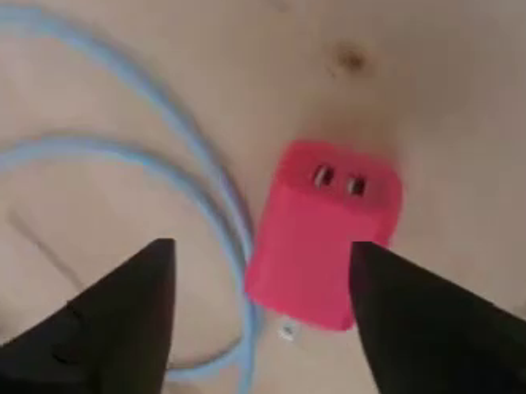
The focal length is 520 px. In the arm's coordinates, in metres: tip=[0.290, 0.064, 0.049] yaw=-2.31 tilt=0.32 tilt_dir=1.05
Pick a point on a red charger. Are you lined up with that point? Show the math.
Red charger: at (334, 204)
Going straight down, the gripper lands at: (295, 208)
Error right in the image ≈ 0.010 m
Error up in the image ≈ 0.002 m
Image right, in the arm's axes = (cos(yaw), sin(yaw)) = (cos(-2.31), sin(-2.31)) = (-0.674, -0.739)
Image up, in the arm's axes = (-sin(yaw), cos(yaw)) = (0.739, -0.674)
Move = error right × image right + error up × image up = 0.010 × (-0.674, -0.739) + 0.002 × (0.739, -0.674) = (-0.005, -0.009) m
Target = tip + move = (0.290, 0.064) + (-0.005, -0.009) = (0.285, 0.055) m
Length of the move = √((-0.005)² + (-0.009)²) = 0.010 m
Lined up (within 0.02 m)? 0.010 < 0.02, so yes
